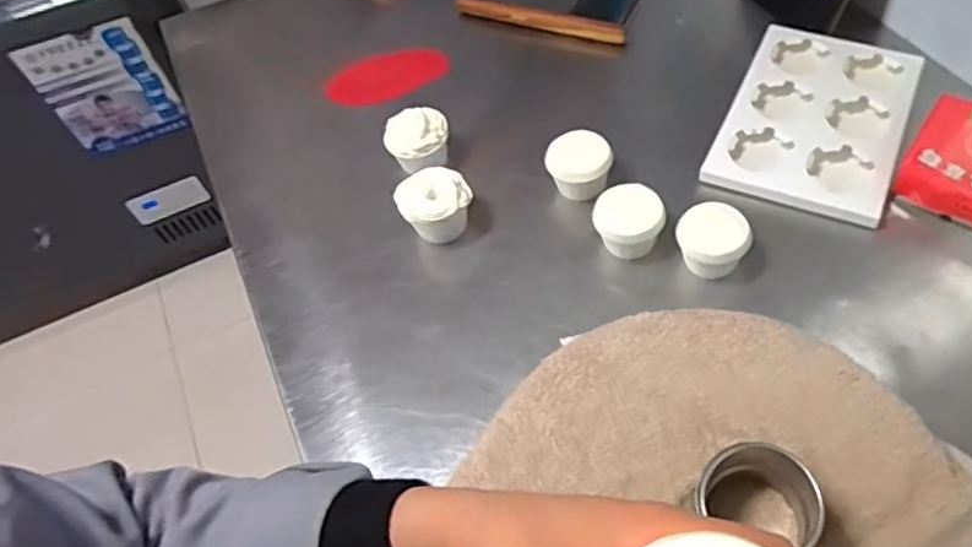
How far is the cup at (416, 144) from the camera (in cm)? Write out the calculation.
Endpoints: (412, 106), (412, 174)
Actual span ≈ 7.3 cm
Span in pixels = 174 − 106 = 68 px
Focal length ≈ 710 px
Depth = focal length × actual span / span in pixels = 710 × 7.3 / 68 = 76.2 cm
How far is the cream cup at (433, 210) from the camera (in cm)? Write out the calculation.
Endpoints: (393, 198), (473, 198)
Actual span ≈ 8.0 cm
Span in pixels = 473 − 393 = 80 px
Depth = focal length × actual span / span in pixels = 710 × 8.0 / 80 = 71.0 cm
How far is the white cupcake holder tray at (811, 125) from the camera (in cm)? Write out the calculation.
Endpoints: (733, 98), (902, 144)
Actual span ≈ 19.2 cm
Span in pixels = √((902 − 733)² + (144 − 98)²) = 175 px
Depth = focal length × actual span / span in pixels = 710 × 19.2 / 175 = 77.9 cm
